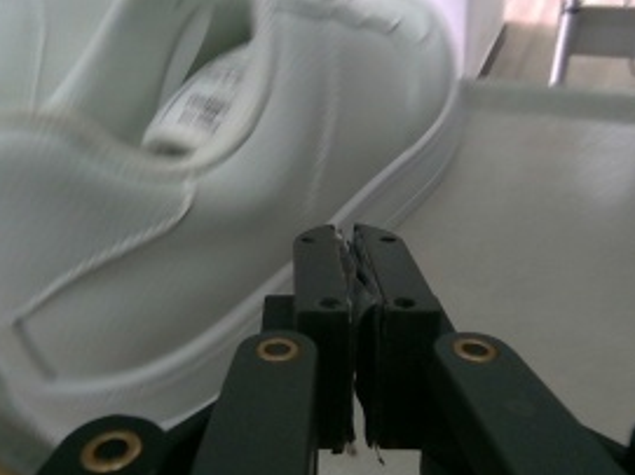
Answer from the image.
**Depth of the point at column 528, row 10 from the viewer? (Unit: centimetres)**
Somewhere near 251.2 centimetres.

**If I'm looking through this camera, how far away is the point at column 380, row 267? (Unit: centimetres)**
Looks like 9.3 centimetres.

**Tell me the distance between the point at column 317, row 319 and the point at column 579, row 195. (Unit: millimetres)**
Approximately 183 millimetres.

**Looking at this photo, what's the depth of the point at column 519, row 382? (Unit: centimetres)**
It's 6.5 centimetres away.

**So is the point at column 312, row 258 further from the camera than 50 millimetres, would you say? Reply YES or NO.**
YES.

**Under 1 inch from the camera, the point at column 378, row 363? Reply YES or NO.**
NO.

